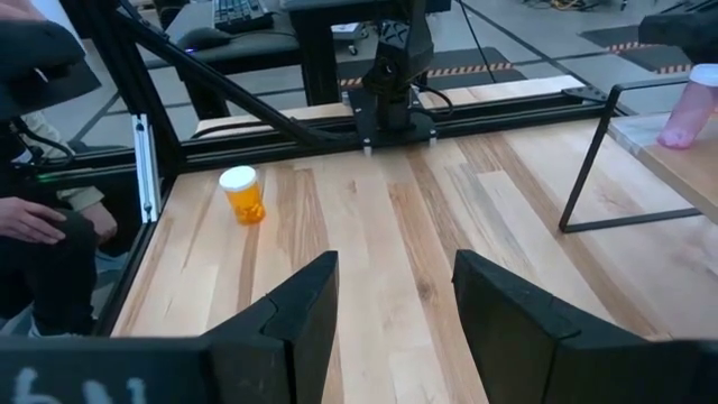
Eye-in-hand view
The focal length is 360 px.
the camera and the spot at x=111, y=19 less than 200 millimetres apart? No
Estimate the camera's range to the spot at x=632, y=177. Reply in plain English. Along the camera's viewing axis, the spot at x=632, y=177 is 500 millimetres out.
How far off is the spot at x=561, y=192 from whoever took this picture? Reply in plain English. The estimated depth of the spot at x=561, y=192 from the camera is 486 millimetres.
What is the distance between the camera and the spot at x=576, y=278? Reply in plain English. The distance between the lens and the spot at x=576, y=278 is 382 millimetres.
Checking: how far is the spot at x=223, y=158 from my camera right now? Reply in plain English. Relative to the camera, the spot at x=223, y=158 sits at a depth of 579 millimetres.
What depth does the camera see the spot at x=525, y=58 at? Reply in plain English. The spot at x=525, y=58 sits 3029 millimetres from the camera.
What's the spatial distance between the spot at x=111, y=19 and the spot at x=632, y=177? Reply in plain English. Taking depth into account, the spot at x=111, y=19 and the spot at x=632, y=177 are 704 millimetres apart.
